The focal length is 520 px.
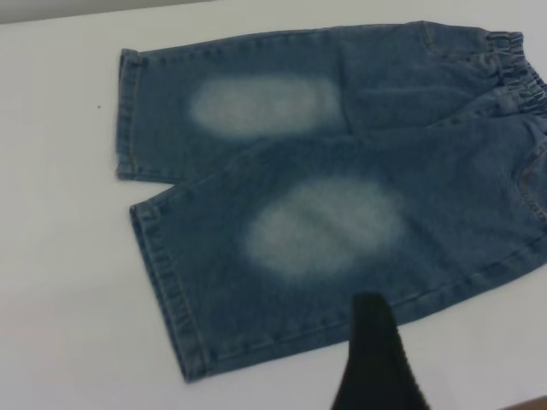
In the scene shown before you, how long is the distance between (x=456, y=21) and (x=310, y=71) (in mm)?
189

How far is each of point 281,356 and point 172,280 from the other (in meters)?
0.11

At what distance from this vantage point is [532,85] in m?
0.56

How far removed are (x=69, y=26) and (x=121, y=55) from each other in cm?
6.7

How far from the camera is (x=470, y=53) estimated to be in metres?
0.57

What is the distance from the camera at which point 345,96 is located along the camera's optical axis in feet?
1.74

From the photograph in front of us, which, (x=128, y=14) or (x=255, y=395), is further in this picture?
(x=128, y=14)

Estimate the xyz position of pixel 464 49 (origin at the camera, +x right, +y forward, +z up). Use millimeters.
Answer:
(201, 575, 176)

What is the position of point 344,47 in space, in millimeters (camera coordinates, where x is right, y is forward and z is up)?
(69, 566, 176)

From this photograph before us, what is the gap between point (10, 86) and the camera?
49.8 centimetres

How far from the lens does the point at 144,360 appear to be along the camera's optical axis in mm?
401

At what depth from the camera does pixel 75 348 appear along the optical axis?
0.40 meters

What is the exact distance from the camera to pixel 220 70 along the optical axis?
1.748 feet

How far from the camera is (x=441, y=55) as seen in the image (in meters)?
0.57

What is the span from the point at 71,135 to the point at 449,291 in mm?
364

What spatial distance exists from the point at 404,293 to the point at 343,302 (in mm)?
55

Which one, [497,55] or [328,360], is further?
[497,55]

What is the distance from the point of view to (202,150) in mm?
484

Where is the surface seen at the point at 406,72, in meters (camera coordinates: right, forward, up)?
(0.133, 0.553, 0.146)

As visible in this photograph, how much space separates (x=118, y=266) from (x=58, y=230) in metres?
0.06
